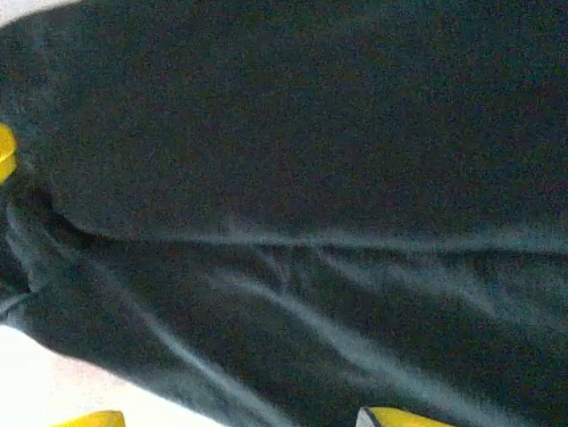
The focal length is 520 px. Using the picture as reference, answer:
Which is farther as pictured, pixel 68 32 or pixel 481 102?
pixel 68 32

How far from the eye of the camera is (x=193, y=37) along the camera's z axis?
0.24 metres

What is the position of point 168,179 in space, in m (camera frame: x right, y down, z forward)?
(-0.056, -0.016, 0.248)

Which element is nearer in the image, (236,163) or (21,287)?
(236,163)

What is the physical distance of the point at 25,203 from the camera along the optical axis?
314 millimetres

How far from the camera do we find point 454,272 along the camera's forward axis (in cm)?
17.8

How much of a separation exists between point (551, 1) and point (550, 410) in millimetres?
120

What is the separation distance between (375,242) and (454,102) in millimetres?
54

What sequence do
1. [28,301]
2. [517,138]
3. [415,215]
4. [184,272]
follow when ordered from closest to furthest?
[517,138], [415,215], [184,272], [28,301]

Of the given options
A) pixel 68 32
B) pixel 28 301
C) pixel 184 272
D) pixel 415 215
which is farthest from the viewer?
pixel 28 301

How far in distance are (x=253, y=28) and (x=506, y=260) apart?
0.429 ft

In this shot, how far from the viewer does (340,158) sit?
7.78 inches

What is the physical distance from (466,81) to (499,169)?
0.03 m

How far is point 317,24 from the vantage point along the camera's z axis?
0.20 m

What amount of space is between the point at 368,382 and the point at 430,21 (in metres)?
0.13

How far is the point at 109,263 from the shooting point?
294 millimetres

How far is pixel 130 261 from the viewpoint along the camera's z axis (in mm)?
283

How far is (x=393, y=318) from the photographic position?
0.19 meters

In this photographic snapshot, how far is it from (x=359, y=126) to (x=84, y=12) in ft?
0.59

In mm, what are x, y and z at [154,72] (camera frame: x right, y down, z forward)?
(-64, -69, 253)

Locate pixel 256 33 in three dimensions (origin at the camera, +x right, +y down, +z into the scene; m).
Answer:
(-0.012, -0.073, 0.216)

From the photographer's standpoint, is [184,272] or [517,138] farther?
[184,272]

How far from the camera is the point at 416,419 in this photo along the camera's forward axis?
0.276ft
